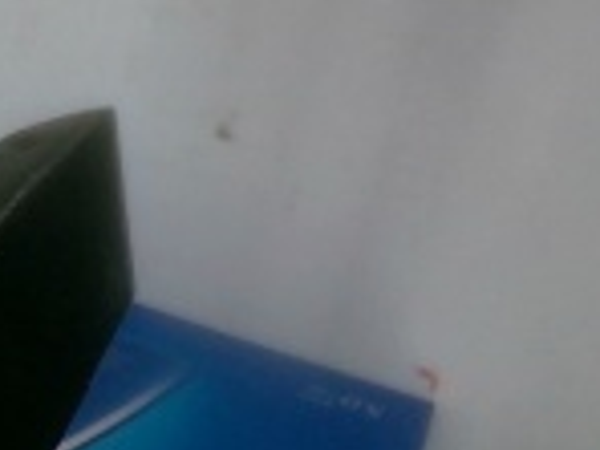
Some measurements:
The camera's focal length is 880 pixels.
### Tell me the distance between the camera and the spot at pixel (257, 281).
The range from the camera to the spot at pixel (257, 281) is 38.8cm.

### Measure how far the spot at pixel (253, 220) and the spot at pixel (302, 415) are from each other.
The estimated distance from the spot at pixel (302, 415) to the spot at pixel (253, 220) is 8.8cm.

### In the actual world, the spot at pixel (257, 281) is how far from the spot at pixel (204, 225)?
From the spot at pixel (257, 281) to the spot at pixel (204, 225) it is 3.4cm.

